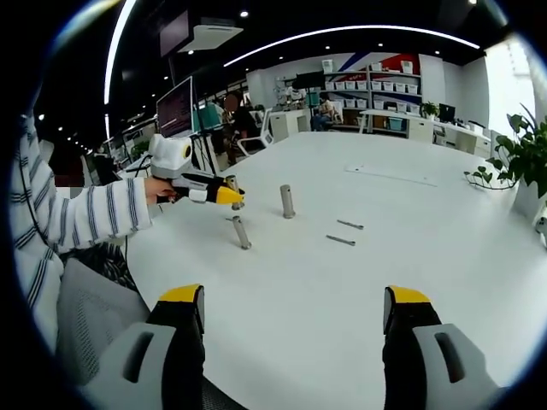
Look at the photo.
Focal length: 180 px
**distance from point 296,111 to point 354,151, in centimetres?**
~326.7 centimetres

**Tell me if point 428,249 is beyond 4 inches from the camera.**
yes

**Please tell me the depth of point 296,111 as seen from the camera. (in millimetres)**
~3390 millimetres

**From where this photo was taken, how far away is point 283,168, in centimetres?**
~59.1 centimetres

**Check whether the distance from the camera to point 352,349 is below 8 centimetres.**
no

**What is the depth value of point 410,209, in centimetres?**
~31.7 centimetres

